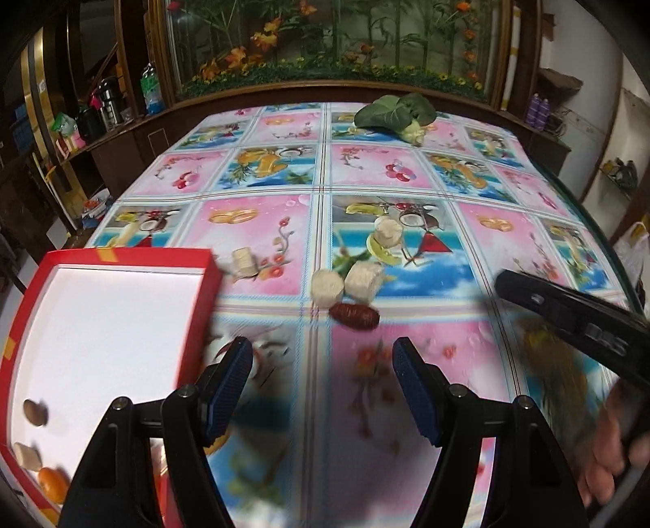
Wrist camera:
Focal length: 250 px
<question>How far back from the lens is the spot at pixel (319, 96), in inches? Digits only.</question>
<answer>38.2</answer>
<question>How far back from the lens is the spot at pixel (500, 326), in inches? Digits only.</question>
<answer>6.1</answer>
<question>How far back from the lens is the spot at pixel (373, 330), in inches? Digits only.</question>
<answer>6.3</answer>
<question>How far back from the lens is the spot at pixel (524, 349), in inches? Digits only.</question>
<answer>5.6</answer>
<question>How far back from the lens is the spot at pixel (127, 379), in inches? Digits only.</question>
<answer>4.9</answer>
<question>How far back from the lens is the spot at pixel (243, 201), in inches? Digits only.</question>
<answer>10.0</answer>
